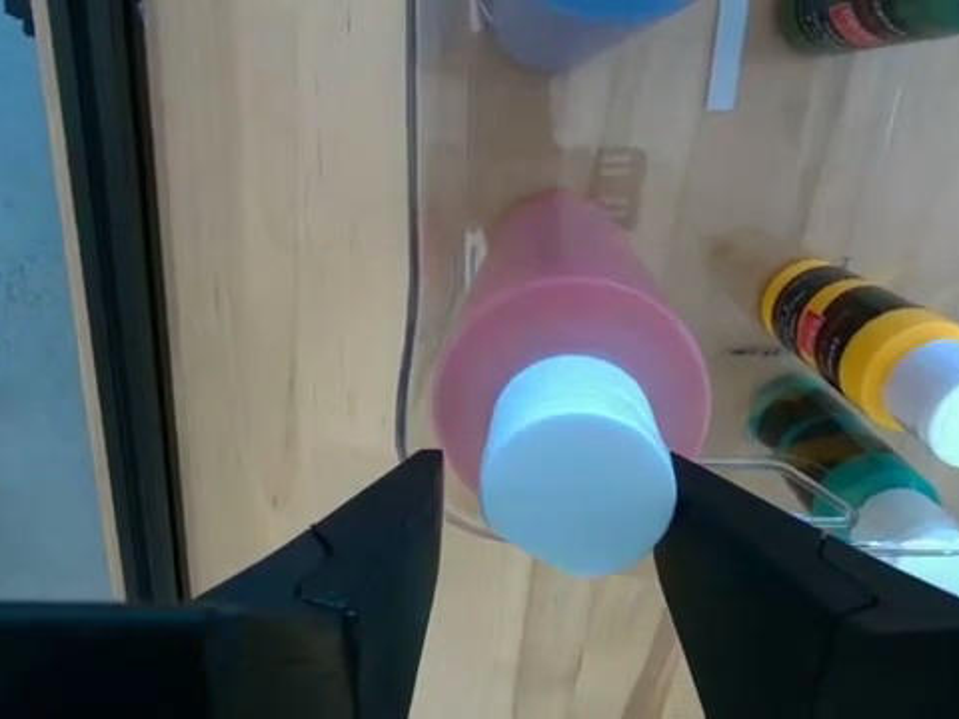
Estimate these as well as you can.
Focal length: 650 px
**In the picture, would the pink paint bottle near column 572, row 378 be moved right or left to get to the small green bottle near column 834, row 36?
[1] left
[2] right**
[2] right

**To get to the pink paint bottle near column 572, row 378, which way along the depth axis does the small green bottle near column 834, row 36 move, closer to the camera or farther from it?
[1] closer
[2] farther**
[1] closer

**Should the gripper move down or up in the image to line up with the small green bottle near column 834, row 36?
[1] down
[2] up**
[2] up

